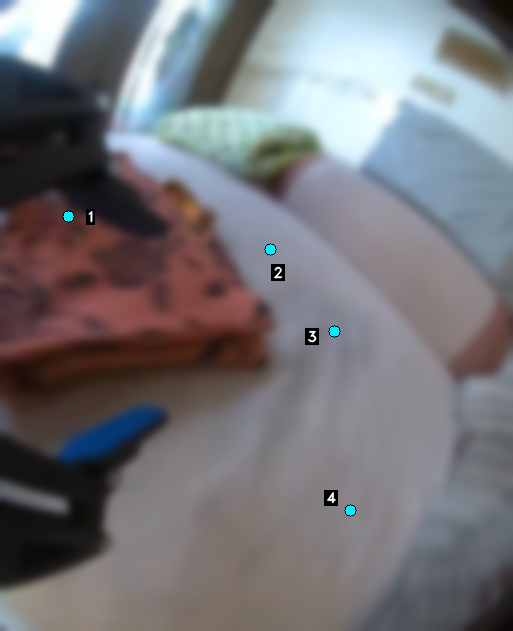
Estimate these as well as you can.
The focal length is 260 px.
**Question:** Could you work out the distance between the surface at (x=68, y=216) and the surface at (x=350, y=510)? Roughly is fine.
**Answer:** That's roughly 0.38 m.

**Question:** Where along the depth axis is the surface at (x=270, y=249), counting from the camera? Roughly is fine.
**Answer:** The surface at (x=270, y=249) sits about 0.40 m away.

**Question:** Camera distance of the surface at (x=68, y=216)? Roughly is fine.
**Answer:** It's roughly 0.20 m from the lens.

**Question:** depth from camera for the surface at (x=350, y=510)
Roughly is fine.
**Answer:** 0.15 m or so.

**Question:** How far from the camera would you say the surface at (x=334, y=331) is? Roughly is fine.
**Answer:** Maybe 0.31 m.

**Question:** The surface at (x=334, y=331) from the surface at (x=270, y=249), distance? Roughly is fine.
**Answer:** Close to 0.17 m.

